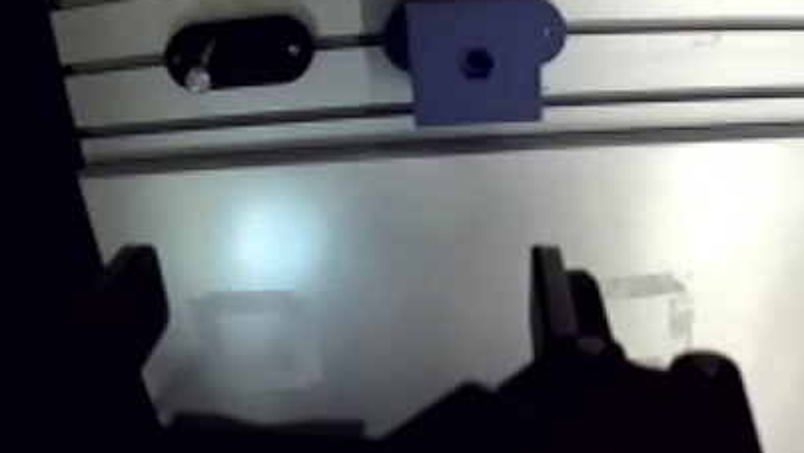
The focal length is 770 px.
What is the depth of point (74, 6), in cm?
47.7
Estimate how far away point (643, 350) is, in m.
0.594
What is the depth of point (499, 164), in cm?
52.4
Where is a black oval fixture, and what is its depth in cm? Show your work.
Location: (242, 52)
Edges: (236, 18), (242, 86)
Span in the image = √((242 − 236)² + (86 − 18)²) = 68 px
True span ≈ 4.5 cm
Depth = focal length × true span ÷ span in the image = 770 × 4.5 ÷ 68 = 51.0 cm
